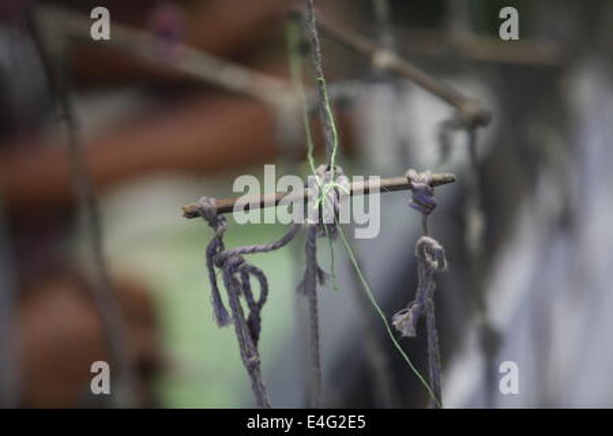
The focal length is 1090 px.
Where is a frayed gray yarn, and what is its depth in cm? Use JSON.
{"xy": [425, 279], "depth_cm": 47.8}
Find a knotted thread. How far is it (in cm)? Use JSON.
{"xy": [312, 274], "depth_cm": 48.3}
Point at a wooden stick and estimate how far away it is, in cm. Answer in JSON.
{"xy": [304, 194], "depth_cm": 47.6}
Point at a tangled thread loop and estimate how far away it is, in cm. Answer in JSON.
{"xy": [424, 285], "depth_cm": 48.0}
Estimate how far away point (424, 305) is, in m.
0.484
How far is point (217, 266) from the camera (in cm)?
48.0
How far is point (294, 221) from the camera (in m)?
0.485
